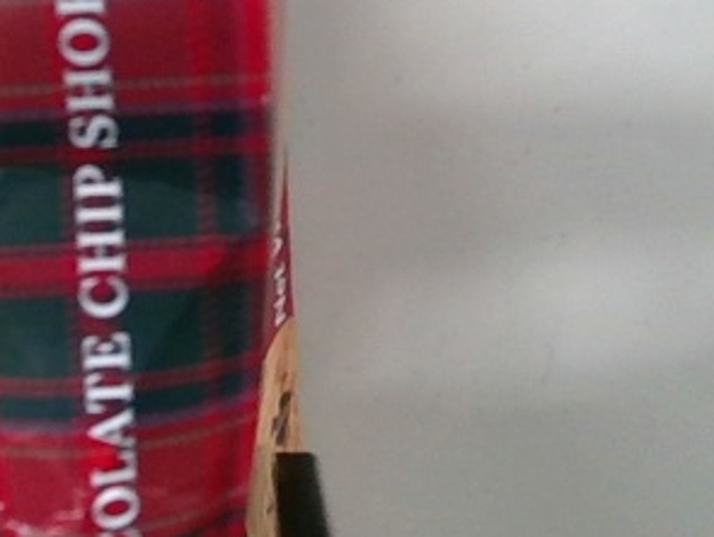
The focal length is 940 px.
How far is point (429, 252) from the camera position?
18.6cm

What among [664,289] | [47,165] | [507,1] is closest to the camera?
[47,165]

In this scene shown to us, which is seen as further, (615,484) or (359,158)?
(615,484)

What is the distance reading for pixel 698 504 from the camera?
8.67 inches

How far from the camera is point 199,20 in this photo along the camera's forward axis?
0.07 meters

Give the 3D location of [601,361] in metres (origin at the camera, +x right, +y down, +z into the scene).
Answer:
(0.049, 0.019, 0.202)

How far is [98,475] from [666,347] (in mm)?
147

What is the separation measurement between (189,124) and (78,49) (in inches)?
0.42

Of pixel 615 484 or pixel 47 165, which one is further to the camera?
pixel 615 484

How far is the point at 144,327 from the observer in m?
0.08

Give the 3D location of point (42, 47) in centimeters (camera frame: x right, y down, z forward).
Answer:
(-2.4, -1.7, 7.0)

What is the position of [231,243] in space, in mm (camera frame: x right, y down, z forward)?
(-11, -2, 78)

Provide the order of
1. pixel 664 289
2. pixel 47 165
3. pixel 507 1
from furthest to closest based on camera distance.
pixel 664 289
pixel 507 1
pixel 47 165

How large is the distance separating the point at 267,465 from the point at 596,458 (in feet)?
0.32

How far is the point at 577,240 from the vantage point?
19.0cm

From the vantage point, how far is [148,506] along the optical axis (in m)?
0.09

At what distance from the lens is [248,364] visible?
8.4cm

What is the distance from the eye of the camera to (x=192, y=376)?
0.268ft

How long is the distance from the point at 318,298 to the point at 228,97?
115 millimetres

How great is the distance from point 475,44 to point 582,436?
0.09 metres

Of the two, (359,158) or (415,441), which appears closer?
(359,158)

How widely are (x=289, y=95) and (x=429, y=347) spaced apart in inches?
2.35

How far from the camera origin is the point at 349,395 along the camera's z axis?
0.645 ft
